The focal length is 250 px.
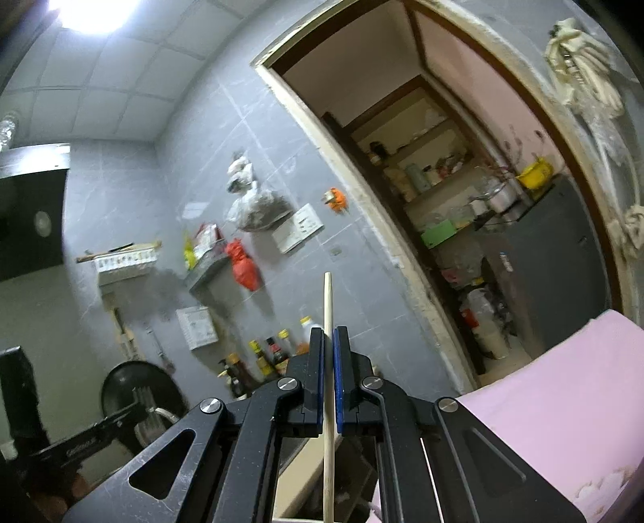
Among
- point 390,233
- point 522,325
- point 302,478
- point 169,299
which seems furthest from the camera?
point 522,325

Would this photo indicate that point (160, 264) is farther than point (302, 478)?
Yes

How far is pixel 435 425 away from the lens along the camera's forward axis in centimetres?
6.0

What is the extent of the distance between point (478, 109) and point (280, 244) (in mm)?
1542

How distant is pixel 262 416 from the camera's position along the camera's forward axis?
64mm

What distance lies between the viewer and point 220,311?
1.01m

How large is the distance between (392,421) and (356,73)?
2252 millimetres

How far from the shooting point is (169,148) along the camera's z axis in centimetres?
103.7

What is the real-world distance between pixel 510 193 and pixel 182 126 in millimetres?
1746

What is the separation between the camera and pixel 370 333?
0.74 metres

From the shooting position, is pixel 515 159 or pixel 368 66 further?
pixel 368 66

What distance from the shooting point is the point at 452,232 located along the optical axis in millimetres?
1590

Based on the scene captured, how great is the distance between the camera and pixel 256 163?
801mm

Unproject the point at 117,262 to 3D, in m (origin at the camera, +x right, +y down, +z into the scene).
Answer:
(-0.696, -0.029, 0.619)

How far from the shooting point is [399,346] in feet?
2.31

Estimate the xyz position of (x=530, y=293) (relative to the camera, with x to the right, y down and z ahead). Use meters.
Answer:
(0.889, 0.093, 0.788)

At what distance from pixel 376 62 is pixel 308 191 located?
1.72m

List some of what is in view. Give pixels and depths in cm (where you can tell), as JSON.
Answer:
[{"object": "wooden chopstick", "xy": [328, 305]}, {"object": "fork", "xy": [143, 396], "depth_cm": 53.6}]
